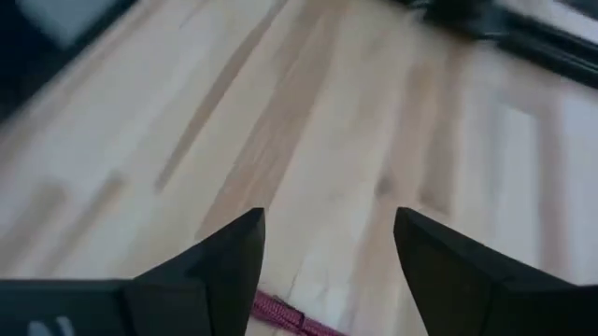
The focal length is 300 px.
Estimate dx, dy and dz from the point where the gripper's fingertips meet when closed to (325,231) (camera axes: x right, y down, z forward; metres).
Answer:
(0.010, 0.039, 0.171)

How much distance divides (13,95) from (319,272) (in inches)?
13.20

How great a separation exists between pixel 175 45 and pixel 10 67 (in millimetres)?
159

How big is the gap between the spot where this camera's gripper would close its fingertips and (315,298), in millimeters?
169

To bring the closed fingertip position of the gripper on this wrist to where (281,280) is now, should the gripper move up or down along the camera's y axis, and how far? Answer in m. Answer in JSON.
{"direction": "down", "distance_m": 0.075}

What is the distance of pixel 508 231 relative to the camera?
1.029ft

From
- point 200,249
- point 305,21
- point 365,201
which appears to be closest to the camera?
point 200,249

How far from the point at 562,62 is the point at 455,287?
0.543 m

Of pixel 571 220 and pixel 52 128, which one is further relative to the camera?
pixel 571 220

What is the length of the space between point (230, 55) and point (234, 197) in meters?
0.181

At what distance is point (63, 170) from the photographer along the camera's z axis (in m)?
0.263

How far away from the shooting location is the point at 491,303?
5.8 cm

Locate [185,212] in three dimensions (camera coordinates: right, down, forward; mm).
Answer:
(-104, 38, 265)

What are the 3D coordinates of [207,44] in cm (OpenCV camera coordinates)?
(-11.5, -15.0, 36.0)

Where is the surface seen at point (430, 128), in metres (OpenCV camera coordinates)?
(0.151, -0.049, 0.359)

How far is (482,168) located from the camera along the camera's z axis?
345 millimetres

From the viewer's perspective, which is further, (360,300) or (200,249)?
(360,300)

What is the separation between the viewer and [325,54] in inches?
15.16

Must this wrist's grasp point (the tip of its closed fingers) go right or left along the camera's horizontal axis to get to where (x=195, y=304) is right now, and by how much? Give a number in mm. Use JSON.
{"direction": "left", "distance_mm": 30}

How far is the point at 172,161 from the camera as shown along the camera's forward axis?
0.284 metres

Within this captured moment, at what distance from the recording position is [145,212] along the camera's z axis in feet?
0.851

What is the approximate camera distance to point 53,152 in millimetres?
269

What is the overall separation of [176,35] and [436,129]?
33.2cm

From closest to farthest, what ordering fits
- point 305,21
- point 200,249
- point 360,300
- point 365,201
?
point 200,249 → point 360,300 → point 365,201 → point 305,21

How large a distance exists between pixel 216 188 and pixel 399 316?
0.198 m

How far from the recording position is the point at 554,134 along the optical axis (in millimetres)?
390
